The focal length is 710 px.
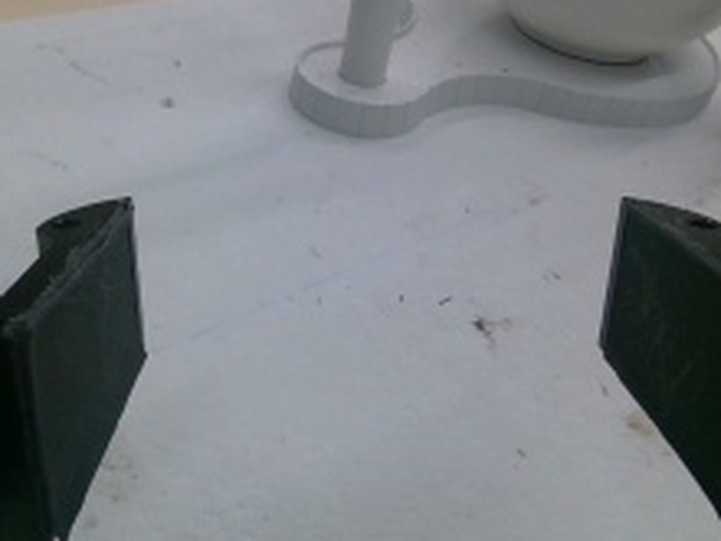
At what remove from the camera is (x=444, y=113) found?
317 millimetres

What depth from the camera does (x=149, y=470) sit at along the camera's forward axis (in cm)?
16.8

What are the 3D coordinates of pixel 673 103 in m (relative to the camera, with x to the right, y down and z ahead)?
(0.146, -0.079, 0.340)

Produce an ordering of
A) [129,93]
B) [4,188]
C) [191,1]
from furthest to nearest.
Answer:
[191,1], [129,93], [4,188]

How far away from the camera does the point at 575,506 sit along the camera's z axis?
184 mm

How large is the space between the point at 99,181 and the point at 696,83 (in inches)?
11.31

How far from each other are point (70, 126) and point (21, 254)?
0.236 ft

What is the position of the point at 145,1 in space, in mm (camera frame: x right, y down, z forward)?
(-110, -137, 350)

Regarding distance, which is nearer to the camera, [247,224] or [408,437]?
[408,437]

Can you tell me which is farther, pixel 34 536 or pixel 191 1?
pixel 191 1

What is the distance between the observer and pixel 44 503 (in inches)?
2.94

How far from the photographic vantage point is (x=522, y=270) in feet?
0.81

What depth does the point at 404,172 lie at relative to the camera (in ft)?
0.92

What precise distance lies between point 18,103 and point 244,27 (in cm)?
12.3

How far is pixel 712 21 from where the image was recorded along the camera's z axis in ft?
1.06

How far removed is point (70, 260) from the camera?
0.08 m

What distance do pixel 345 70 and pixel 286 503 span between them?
0.19 m

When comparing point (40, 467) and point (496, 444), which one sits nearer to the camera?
point (40, 467)

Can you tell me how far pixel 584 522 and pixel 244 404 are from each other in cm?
9.0

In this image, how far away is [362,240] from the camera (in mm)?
244

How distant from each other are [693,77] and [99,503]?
1.111ft

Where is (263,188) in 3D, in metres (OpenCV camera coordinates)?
(-0.035, -0.030, 0.256)

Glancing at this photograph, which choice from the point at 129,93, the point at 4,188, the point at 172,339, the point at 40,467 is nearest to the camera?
the point at 40,467
